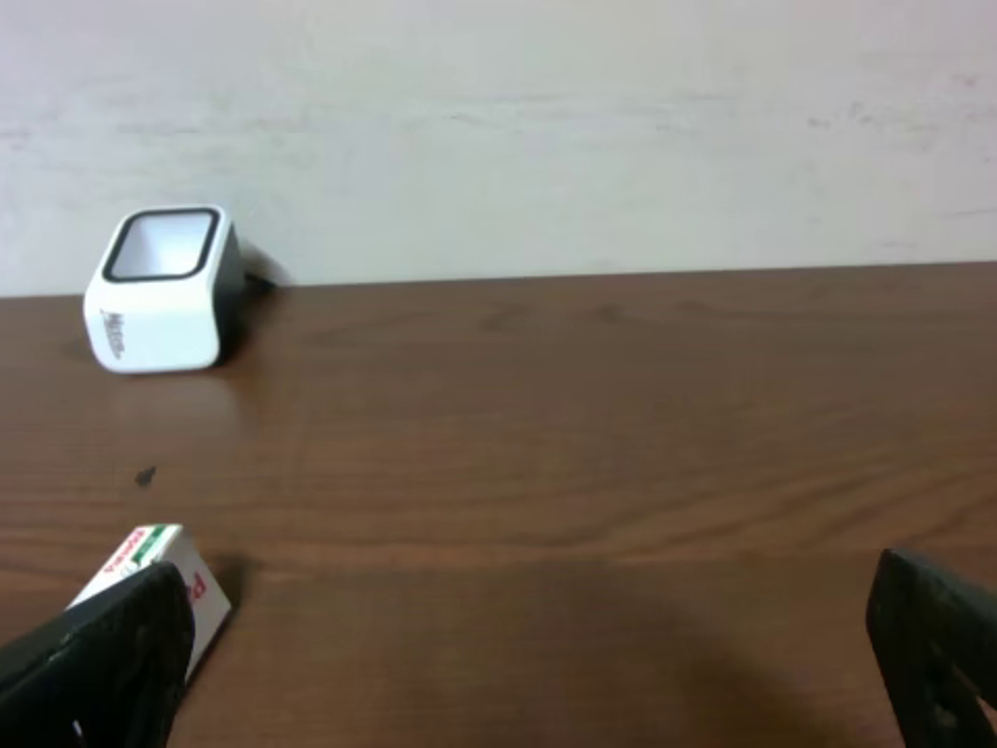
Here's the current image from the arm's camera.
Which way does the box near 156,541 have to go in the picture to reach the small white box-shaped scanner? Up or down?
up
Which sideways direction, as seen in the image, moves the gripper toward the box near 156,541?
left
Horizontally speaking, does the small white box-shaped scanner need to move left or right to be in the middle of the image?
right
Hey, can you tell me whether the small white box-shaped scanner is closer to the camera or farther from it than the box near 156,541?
farther
